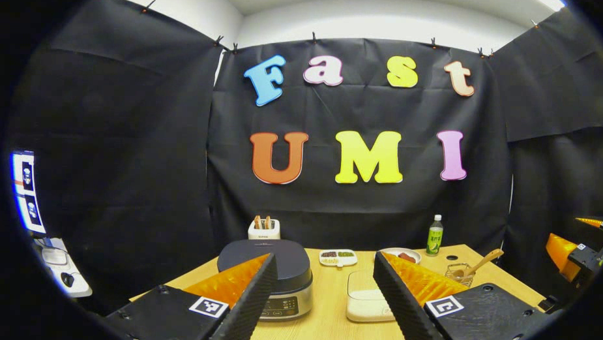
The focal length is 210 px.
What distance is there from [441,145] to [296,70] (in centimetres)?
96.7

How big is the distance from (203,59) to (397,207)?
1.481 meters

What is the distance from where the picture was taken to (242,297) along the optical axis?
0.286ft

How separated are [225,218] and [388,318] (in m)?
1.033

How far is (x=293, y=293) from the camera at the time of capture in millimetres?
374

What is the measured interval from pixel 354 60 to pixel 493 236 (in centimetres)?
149.8

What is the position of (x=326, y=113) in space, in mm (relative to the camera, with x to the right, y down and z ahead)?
(130, -349, 1095)

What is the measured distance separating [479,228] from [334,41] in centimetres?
158.6

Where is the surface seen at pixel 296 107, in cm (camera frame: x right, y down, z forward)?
(-3.3, -39.4, 110.9)

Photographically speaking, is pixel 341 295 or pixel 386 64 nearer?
pixel 341 295

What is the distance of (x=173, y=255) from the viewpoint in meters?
0.878

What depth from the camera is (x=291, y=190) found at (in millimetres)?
1097

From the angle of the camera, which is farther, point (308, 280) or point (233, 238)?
point (233, 238)

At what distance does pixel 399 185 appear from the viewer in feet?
3.213

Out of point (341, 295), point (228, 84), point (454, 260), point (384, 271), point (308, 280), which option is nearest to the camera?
point (384, 271)

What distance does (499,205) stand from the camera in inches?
30.26

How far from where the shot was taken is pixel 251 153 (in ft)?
3.753

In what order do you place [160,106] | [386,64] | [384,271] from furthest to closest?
[386,64]
[160,106]
[384,271]

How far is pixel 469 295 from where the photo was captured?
2.14 inches

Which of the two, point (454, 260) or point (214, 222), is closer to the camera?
point (454, 260)

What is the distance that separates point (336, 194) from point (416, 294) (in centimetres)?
98.5

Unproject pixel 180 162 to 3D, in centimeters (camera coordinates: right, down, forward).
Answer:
(-65.0, -4.1, 96.9)

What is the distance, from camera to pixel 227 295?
8.7 centimetres
